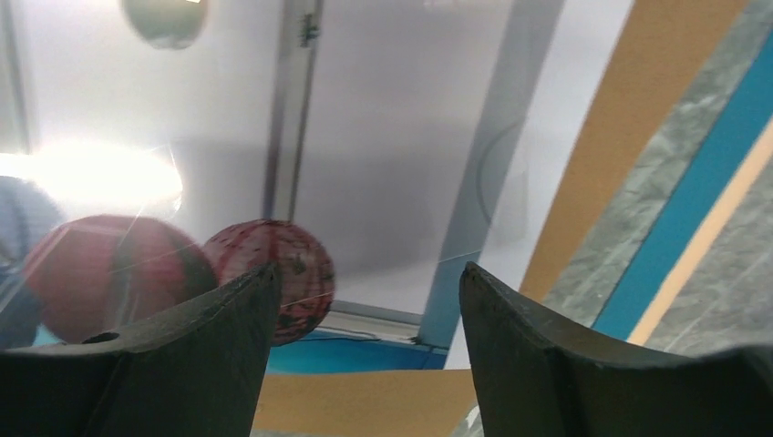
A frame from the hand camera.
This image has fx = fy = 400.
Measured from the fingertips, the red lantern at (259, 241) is 4 centimetres away.
